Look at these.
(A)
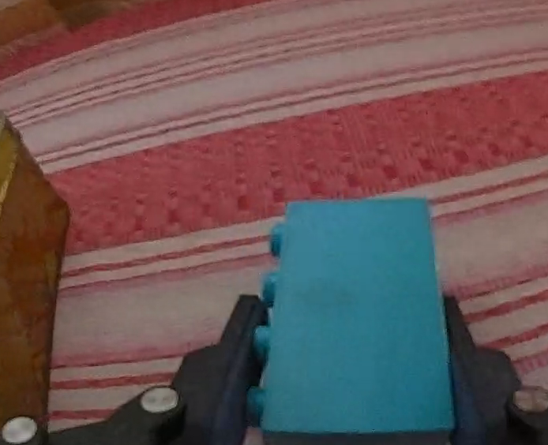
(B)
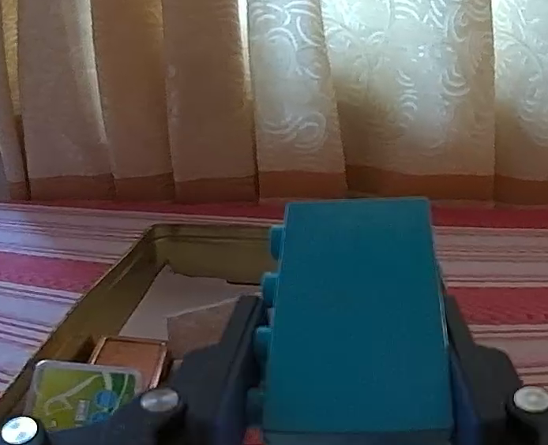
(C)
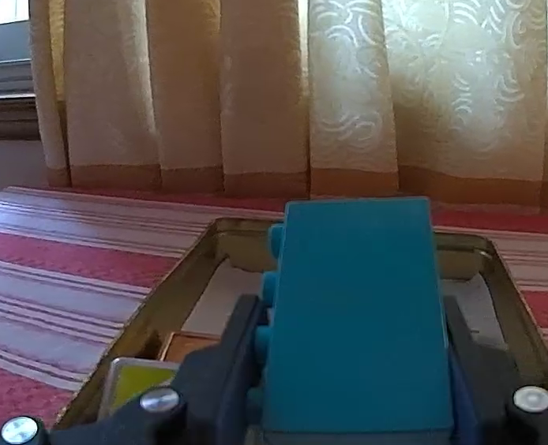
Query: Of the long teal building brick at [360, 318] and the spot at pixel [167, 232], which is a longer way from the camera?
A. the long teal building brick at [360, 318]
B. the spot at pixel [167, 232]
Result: B.
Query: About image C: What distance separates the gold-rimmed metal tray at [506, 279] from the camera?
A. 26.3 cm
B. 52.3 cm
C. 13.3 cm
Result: A.
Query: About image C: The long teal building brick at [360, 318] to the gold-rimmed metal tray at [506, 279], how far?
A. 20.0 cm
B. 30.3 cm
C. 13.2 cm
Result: A.
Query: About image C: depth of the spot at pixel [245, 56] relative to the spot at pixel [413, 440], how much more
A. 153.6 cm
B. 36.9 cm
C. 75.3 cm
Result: B.
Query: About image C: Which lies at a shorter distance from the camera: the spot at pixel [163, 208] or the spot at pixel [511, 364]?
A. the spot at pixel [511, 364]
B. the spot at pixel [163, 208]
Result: A.
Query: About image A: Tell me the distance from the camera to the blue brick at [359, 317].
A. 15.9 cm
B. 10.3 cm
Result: B.
